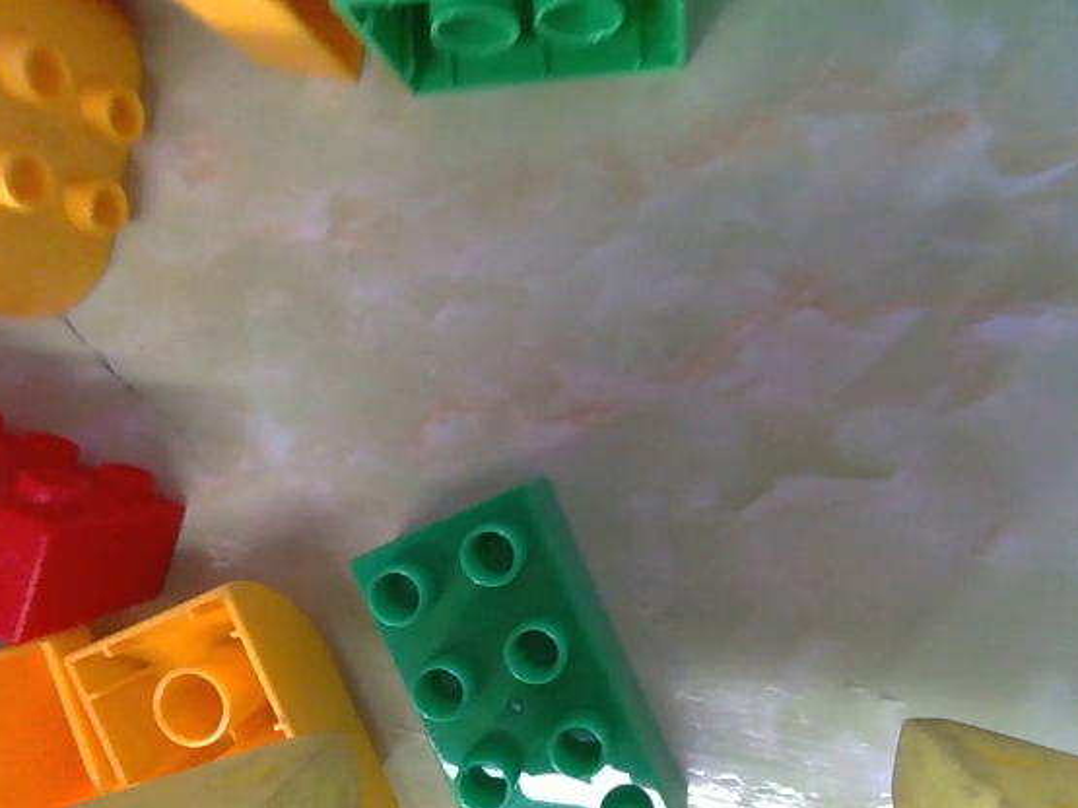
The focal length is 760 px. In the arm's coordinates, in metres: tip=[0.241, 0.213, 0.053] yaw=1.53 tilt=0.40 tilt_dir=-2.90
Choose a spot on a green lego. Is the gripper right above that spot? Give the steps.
Green lego: pixel (560, 768)
Going straight down, the gripper lands at: (646, 684)
Gap right in the image ≈ -0.012 m
Gap up in the image ≈ -0.009 m
Image right, in the arm's axes = (cos(yaw), sin(yaw)) = (cos(1.53), sin(1.53)) = (0.041, 0.999)
Image up, in the arm's axes = (-sin(yaw), cos(yaw)) = (-0.999, 0.041)
Move = gap right × image right + gap up × image up = -0.012 × (0.041, 0.999) + (-0.009) × (-0.999, 0.041) = (0.008, -0.012) m
New position = tip + move = (0.241, 0.213) + (0.008, -0.012) = (0.249, 0.201) m
Distance to move = √(0.008² + (-0.012)²) = 0.014 m
Lined up (within 0.02 m)? 0.014 < 0.02, so yes
